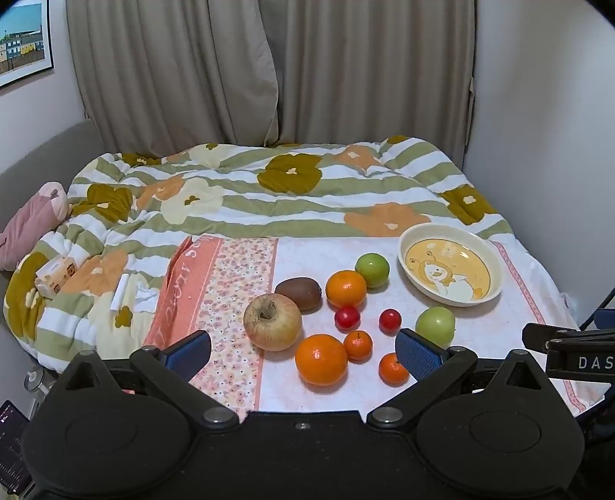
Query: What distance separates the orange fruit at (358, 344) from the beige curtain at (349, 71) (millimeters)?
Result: 1334 mm
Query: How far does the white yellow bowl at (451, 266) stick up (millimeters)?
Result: 33 mm
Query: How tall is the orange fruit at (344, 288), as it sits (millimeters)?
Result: 43 mm
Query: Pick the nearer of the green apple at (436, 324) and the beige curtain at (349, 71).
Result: The green apple
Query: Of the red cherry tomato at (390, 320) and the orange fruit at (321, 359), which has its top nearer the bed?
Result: The red cherry tomato
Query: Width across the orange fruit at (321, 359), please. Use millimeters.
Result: 59 mm
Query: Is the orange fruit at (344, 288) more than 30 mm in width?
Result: Yes
